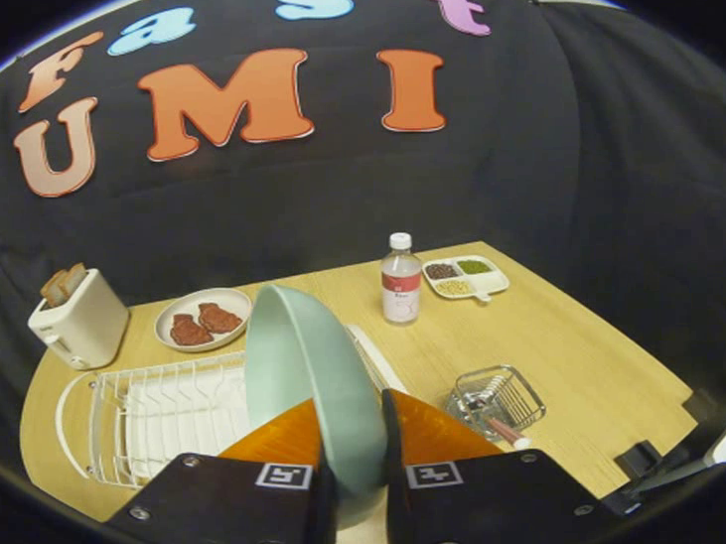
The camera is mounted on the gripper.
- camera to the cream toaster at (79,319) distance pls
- around 39.1 centimeters
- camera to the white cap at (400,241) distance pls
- around 46.4 centimeters
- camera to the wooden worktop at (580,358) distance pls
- around 42.3 centimeters
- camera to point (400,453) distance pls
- around 8.6 centimeters
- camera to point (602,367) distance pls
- around 39.5 centimeters
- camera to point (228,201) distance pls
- around 63.8 centimeters
